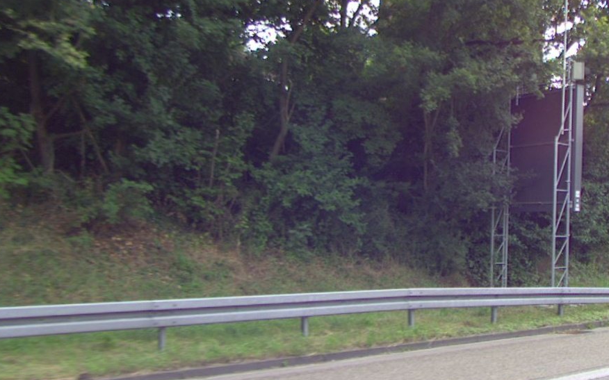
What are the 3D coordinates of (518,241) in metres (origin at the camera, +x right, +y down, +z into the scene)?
(5.40, 1.24, 16.89)

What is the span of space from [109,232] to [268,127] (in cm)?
544

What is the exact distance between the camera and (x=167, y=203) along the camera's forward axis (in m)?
14.2

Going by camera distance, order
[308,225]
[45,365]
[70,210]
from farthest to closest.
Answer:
[308,225] → [70,210] → [45,365]

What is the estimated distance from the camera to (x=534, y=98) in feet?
52.7

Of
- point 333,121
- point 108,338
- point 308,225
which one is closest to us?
point 108,338

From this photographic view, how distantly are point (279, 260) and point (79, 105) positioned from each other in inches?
175

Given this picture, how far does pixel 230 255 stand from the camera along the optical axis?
1312 cm

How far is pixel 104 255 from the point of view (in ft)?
39.2

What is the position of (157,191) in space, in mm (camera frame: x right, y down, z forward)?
(-2931, 49, 14521)

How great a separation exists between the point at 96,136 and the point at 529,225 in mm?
10855

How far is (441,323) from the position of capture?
11035 millimetres

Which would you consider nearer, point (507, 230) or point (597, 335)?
point (597, 335)

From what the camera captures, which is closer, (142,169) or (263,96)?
(263,96)

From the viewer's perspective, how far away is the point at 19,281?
10.7 m

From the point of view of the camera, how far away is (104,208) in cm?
1201

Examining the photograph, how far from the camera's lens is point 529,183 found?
52.7 ft

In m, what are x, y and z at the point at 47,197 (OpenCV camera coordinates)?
(-4.43, 0.16, 12.77)

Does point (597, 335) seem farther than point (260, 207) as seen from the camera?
No

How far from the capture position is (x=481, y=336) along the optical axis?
426 inches

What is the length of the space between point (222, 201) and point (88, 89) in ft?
10.3

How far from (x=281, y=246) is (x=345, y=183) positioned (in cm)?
186

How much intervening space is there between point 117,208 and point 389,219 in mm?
6126
